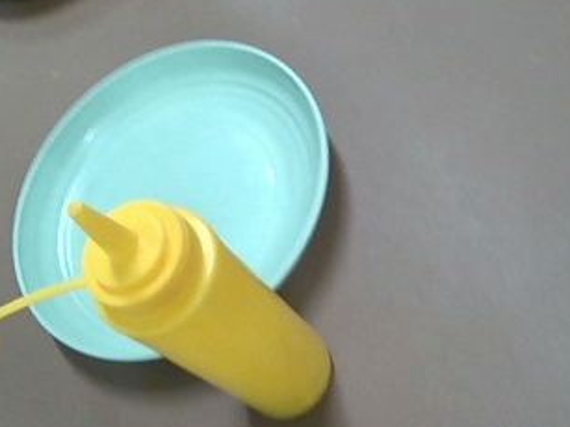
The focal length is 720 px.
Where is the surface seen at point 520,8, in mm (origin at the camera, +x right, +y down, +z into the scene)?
(128, -111, 400)

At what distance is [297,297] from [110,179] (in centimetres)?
15.3

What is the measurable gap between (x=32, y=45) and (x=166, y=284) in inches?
15.52

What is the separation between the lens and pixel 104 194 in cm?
44.1

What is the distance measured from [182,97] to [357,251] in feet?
0.520

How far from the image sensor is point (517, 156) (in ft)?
1.180

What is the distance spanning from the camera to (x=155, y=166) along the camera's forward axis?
1.433 feet

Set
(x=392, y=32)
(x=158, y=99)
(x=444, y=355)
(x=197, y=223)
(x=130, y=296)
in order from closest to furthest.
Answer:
(x=130, y=296) < (x=197, y=223) < (x=444, y=355) < (x=392, y=32) < (x=158, y=99)

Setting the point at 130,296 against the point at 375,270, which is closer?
the point at 130,296

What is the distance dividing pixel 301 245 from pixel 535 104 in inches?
5.48

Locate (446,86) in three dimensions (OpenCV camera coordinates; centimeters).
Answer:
(8.7, -6.8, 39.4)

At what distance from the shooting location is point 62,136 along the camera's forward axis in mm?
455

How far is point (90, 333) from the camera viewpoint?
0.387 metres

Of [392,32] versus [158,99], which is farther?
[158,99]

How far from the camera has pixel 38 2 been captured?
1.870ft

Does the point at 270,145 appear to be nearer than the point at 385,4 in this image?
Yes

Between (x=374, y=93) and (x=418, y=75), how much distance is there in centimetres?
2.6

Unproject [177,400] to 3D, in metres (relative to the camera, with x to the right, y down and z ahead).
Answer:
(-0.056, 0.097, 0.366)

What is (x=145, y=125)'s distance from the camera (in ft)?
1.484

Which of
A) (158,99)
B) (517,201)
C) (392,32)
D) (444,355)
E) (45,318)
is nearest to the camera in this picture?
(444,355)

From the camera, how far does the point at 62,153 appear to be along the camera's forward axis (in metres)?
0.455

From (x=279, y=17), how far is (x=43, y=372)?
262mm

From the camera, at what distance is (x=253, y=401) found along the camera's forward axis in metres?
0.310
